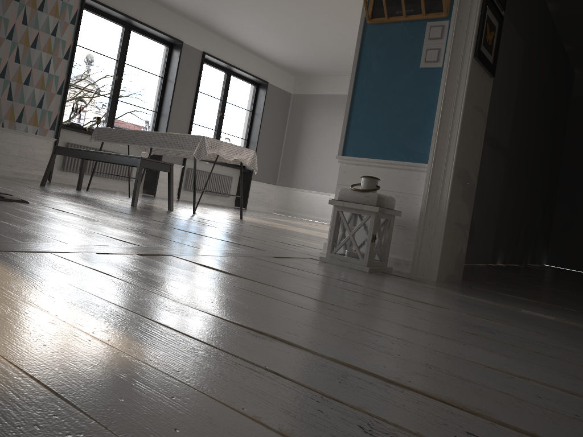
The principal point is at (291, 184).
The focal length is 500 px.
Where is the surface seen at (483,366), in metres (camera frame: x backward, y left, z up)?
(-1.06, -0.40, -0.38)

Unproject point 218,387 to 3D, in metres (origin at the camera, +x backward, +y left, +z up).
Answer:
(-0.70, 0.10, -0.28)

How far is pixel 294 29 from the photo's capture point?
801 centimetres

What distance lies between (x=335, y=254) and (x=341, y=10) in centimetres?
517

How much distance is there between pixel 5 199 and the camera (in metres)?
2.96

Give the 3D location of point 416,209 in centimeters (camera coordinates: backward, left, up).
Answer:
(-269, -67, -13)

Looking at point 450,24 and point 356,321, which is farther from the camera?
point 450,24

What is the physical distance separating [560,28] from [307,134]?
17.4 ft

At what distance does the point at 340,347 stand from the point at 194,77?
820cm

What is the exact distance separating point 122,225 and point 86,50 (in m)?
41.5

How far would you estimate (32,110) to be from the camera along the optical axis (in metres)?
6.58

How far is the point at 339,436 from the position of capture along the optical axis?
24.0 inches

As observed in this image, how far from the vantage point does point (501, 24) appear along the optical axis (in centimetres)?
290

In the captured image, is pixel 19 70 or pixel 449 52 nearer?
pixel 449 52

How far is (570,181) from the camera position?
763 centimetres

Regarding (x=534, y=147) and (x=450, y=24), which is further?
(x=534, y=147)

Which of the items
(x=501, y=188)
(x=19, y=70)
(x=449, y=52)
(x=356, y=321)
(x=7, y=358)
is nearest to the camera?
(x=7, y=358)

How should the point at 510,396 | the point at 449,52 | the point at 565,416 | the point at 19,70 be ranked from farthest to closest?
1. the point at 19,70
2. the point at 449,52
3. the point at 510,396
4. the point at 565,416

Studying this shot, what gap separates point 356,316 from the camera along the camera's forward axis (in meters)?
1.35

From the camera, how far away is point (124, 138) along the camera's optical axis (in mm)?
5726

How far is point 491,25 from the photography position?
275cm

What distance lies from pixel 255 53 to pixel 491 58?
24.0 feet

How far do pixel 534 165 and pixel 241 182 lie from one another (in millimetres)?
3577
